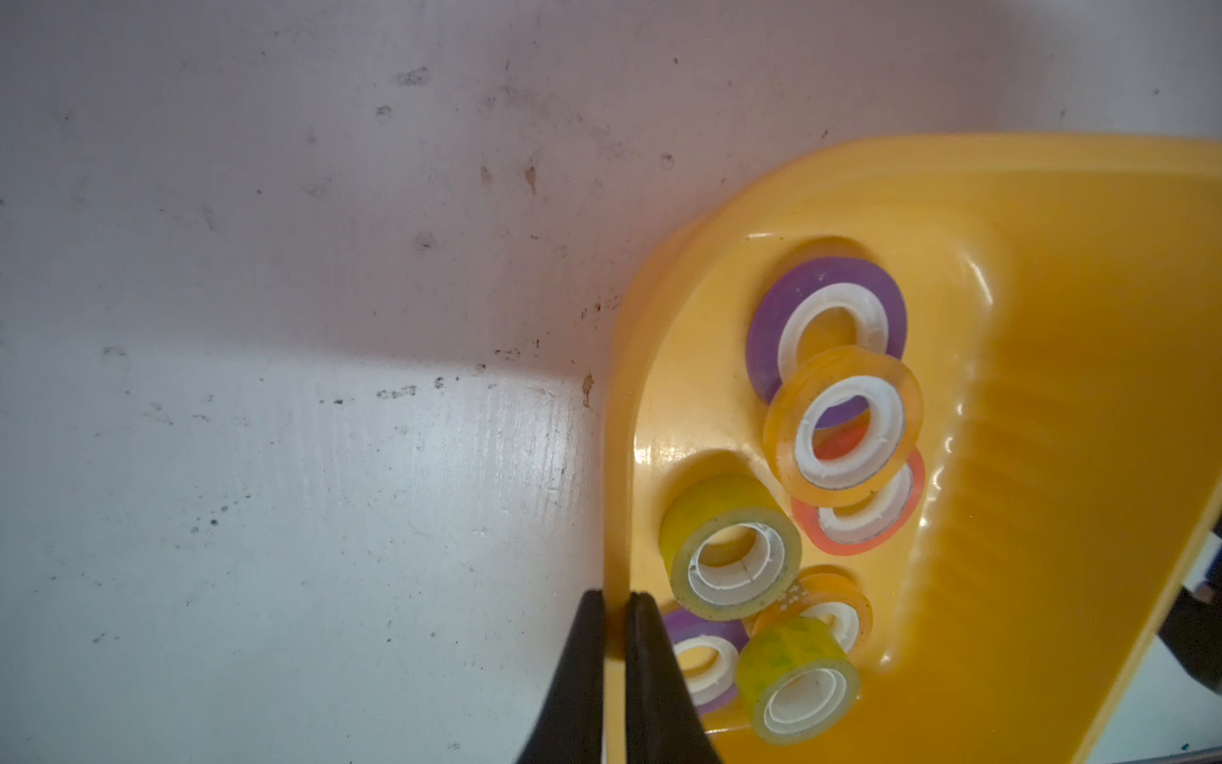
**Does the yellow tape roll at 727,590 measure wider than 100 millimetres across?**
no

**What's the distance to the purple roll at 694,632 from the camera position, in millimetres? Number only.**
174

